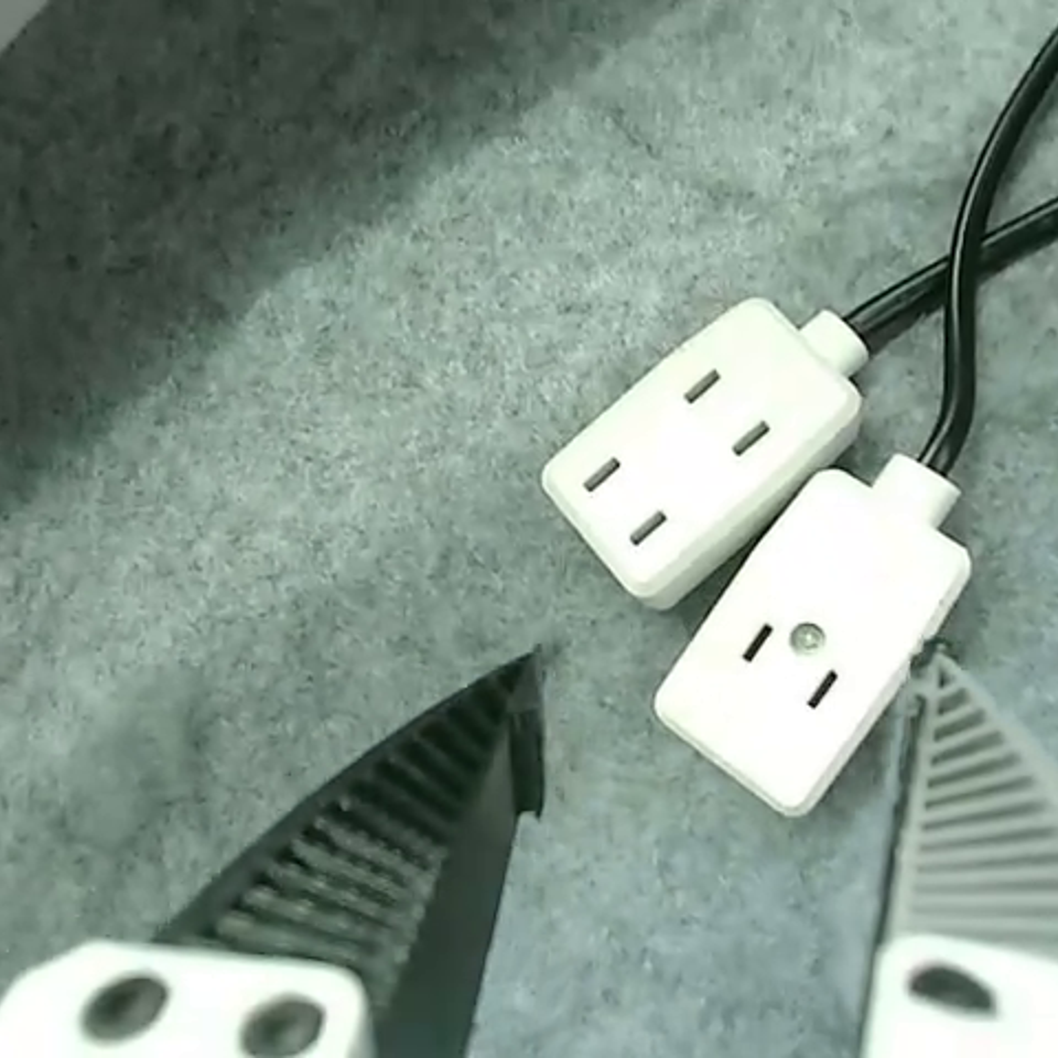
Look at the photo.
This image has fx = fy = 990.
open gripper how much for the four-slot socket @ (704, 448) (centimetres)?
3.1 cm
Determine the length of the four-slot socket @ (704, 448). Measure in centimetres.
5.7 cm
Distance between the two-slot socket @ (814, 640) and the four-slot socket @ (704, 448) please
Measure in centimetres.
3.5 cm
